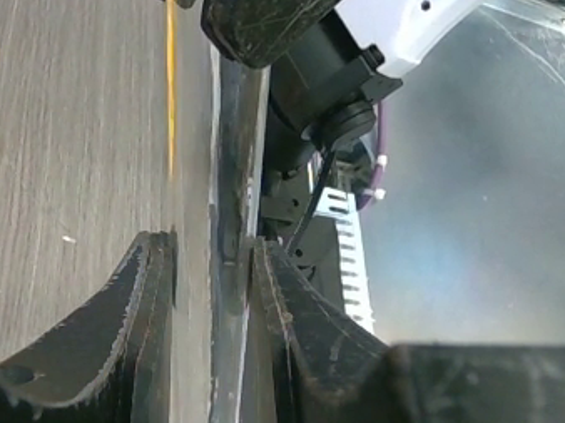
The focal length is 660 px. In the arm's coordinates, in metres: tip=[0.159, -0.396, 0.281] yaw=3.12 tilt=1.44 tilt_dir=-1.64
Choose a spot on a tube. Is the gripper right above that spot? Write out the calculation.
Tube: at (218, 99)
Spot straight below the gripper: (210, 249)
Offset right in the picture ≈ -0.013 m
Offset up in the picture ≈ 0.013 m
Picture right, in the arm's axes = (cos(yaw), sin(yaw)) = (cos(3.12), sin(3.12)) = (-1.000, 0.022)
Picture up, in the arm's axes = (-sin(yaw), cos(yaw)) = (-0.022, -1.000)
Move = offset right · picture right + offset up · picture up = -0.013 · (-1.000, 0.022) + 0.013 · (-0.022, -1.000) = (0.013, -0.013) m
New position = tip + move = (0.159, -0.396) + (0.013, -0.013) = (0.172, -0.409) m
Length of the move = √(0.013² + (-0.013)²) = 0.018 m
Lined up (within 0.02 m)? 0.018 < 0.02, so yes
